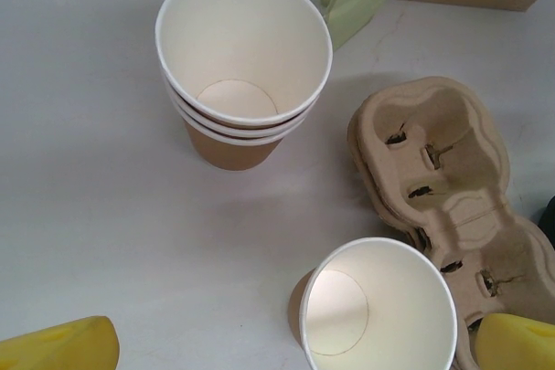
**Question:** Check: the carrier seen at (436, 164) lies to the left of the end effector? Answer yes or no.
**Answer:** No.

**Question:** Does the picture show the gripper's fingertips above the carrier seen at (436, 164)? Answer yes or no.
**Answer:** No.

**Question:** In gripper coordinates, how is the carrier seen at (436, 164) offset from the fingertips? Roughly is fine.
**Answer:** 12 cm to the right / 3 cm down / 21 cm forward.

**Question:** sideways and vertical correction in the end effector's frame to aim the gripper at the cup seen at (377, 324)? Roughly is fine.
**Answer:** 6 cm to the right / 12 cm down.

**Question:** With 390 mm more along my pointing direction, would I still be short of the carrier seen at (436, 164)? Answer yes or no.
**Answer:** No.

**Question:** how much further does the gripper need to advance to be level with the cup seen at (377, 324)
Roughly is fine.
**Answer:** 13 cm.

